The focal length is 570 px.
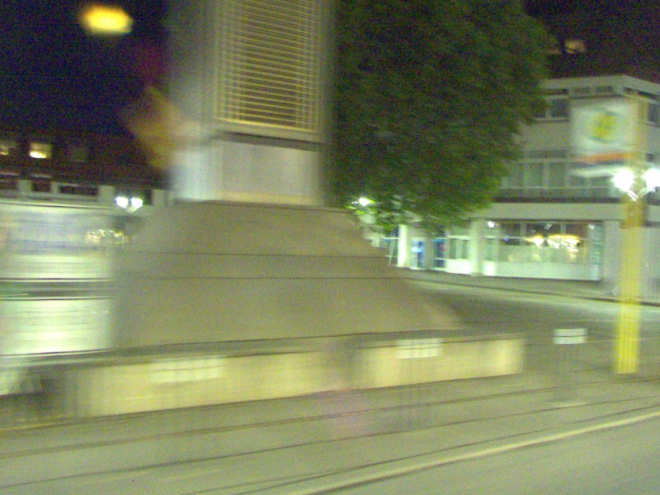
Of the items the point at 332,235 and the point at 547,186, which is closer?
the point at 332,235

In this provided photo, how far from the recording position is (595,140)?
26.9 feet

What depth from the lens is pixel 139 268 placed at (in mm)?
6119

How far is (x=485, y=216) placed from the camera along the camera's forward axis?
36.2 metres

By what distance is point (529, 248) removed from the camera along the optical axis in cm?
3537

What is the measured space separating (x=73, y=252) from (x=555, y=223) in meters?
37.7

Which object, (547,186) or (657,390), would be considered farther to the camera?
(547,186)

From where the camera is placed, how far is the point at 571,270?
1372 inches

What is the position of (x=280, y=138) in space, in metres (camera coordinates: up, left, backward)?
(1.41, 0.69, -7.72)

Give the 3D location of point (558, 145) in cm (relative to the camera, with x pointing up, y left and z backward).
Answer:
(565, -1314, -3463)

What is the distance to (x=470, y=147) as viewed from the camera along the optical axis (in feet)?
72.2

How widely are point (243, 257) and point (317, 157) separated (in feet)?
7.09

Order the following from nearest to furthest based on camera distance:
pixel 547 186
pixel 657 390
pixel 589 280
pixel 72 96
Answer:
pixel 72 96 < pixel 657 390 < pixel 589 280 < pixel 547 186

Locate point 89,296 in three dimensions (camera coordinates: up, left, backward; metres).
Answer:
(-0.39, 1.98, -4.50)

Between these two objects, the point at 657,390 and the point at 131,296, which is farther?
the point at 657,390

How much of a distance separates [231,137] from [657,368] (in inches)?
246

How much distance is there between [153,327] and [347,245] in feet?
9.34

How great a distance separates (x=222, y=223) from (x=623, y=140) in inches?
212

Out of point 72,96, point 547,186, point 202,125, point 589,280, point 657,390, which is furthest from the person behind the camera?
point 547,186

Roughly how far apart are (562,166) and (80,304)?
111 ft

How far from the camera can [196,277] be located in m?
6.06

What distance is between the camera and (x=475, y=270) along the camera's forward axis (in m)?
35.1

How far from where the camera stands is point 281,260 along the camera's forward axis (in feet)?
22.2
